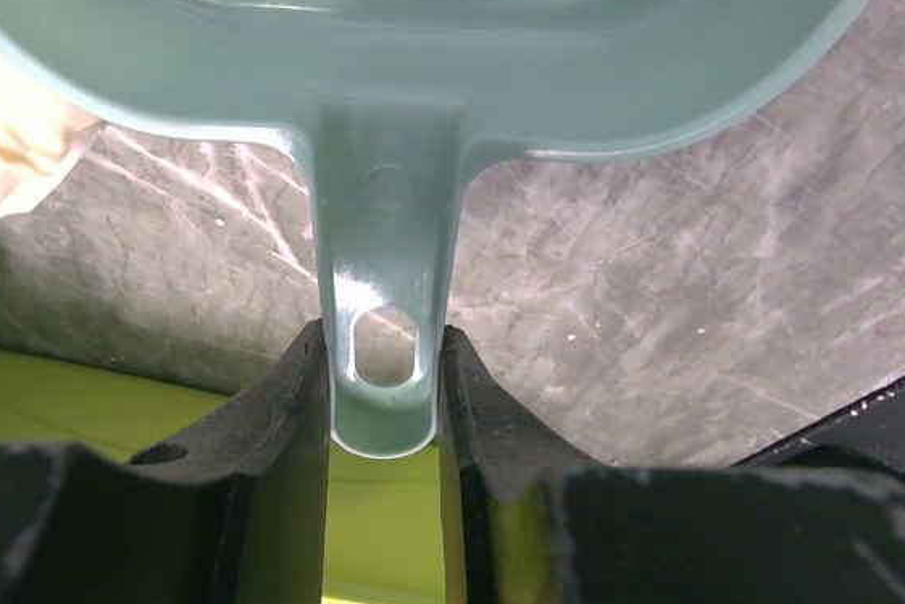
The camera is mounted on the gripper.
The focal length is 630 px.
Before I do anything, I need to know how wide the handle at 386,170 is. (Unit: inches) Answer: That'd be about 1.0 inches.
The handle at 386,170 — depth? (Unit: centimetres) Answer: I'd estimate 10.7 centimetres.
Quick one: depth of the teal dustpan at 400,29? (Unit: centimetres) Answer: Somewhere near 11.6 centimetres.
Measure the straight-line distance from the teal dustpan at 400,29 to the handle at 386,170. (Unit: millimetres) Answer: About 29 millimetres apart.
